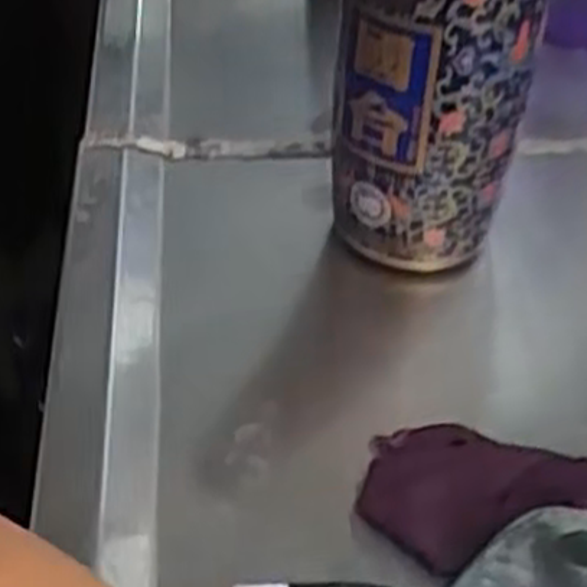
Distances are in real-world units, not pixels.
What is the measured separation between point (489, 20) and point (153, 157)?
21.1 centimetres

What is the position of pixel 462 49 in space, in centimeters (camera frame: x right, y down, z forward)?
(6.6, -9.5, 44.7)

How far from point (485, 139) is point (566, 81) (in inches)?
9.29

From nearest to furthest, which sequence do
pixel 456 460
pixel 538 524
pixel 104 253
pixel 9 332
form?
pixel 538 524 < pixel 456 460 < pixel 104 253 < pixel 9 332

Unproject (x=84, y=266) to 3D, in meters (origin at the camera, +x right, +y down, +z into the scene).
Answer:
(-0.096, -0.013, 0.520)

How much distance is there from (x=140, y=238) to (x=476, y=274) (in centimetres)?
16.2

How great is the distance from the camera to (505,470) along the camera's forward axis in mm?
414

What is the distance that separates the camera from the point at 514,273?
56.2 centimetres

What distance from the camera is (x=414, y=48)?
451mm

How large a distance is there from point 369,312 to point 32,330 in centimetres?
69.8

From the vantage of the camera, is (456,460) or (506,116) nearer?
(456,460)

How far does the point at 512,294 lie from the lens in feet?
1.82

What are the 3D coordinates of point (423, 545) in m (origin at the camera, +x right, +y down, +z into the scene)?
(0.046, 0.089, 0.399)

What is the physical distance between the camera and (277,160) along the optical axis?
0.60 meters

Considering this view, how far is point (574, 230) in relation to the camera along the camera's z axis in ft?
1.89

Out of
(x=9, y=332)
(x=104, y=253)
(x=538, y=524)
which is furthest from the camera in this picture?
(x=9, y=332)

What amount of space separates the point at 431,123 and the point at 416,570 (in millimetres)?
181

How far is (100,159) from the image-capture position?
0.57m

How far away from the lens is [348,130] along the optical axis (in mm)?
493

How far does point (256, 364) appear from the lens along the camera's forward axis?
1.897ft

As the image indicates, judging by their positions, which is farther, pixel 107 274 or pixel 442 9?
pixel 107 274

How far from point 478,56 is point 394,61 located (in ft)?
0.11
